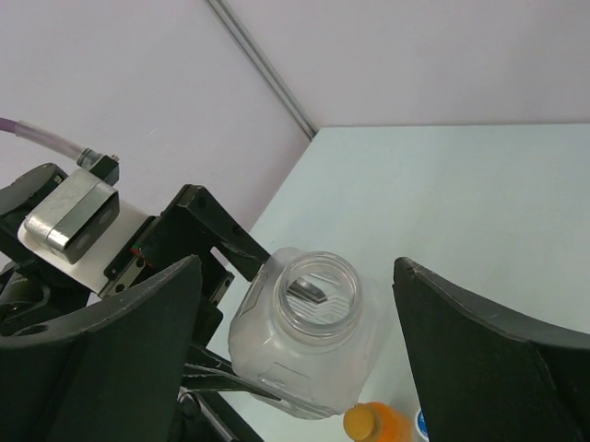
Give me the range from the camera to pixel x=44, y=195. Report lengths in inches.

9.5 in or so.

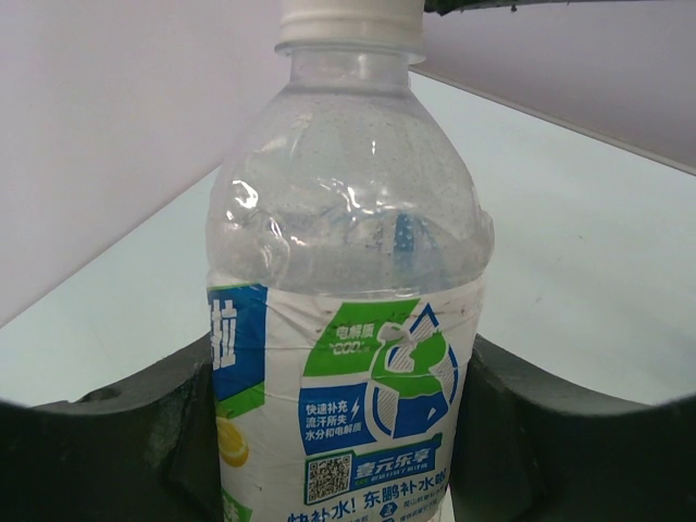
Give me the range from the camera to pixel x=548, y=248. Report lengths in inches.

20.3 in or so.

